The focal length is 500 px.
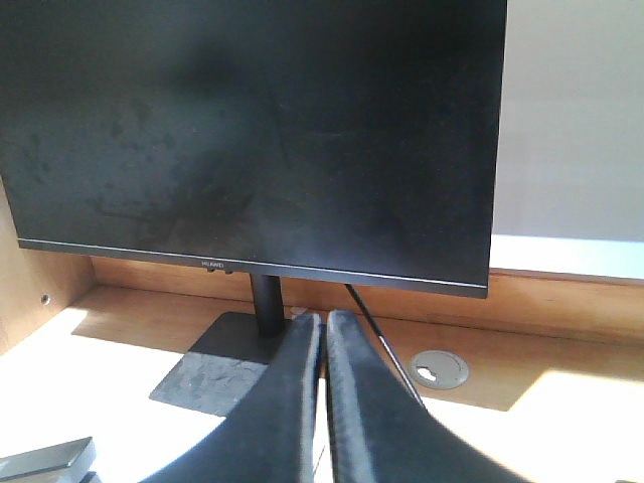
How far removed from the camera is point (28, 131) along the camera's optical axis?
54.8 centimetres

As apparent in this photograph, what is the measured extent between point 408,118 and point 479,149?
0.061 metres

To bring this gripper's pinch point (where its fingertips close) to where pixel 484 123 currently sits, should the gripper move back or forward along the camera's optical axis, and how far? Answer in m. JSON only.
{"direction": "forward", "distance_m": 0.262}

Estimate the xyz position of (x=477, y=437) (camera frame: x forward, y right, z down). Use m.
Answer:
(0.489, 0.152, 0.207)

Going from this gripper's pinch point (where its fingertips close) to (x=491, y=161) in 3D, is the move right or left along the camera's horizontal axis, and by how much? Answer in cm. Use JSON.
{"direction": "right", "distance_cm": 13.2}

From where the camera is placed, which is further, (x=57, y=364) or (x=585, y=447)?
(x=57, y=364)

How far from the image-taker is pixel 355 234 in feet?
1.489

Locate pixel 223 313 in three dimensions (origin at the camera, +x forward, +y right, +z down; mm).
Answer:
(724, -143, 128)

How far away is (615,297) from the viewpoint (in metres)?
0.578

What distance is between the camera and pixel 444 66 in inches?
14.89

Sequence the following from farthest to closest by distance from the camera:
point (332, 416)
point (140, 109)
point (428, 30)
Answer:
point (140, 109) > point (428, 30) > point (332, 416)

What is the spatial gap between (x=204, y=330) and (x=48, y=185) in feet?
0.900

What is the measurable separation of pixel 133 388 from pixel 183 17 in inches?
16.58

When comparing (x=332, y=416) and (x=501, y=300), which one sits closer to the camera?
(x=332, y=416)

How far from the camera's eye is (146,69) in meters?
0.466

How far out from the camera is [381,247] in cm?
44.9

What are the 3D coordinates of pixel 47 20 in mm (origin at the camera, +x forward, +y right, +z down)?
(485, -266, -199)

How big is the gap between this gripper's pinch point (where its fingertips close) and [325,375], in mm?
13

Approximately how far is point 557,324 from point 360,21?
0.443 meters

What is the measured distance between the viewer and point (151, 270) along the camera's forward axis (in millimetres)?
796

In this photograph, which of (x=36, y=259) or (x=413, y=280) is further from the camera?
(x=36, y=259)

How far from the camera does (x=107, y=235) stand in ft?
1.839

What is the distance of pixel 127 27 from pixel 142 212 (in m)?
0.184

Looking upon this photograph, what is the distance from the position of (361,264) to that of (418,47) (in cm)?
19.4

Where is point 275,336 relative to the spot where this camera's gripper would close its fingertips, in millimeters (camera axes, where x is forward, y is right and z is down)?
(533, -61, 116)

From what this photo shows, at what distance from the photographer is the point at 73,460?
395 millimetres

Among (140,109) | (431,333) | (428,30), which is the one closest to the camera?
(428,30)
